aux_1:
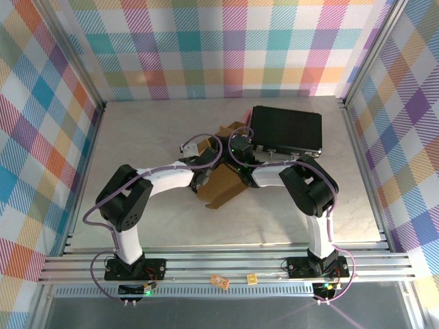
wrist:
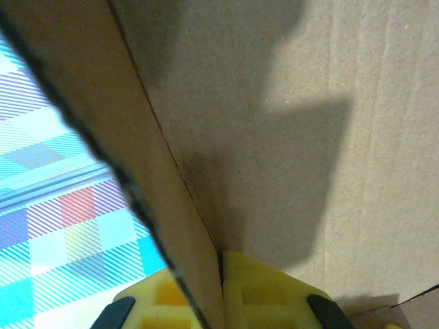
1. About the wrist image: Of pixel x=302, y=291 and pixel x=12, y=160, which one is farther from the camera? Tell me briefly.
Pixel x=12, y=160 is further away.
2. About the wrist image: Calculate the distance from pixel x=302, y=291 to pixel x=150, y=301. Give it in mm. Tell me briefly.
About 36 mm apart.
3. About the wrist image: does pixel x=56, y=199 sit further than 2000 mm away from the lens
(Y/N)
N
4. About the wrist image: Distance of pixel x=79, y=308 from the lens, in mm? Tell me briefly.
596 mm, roughly.
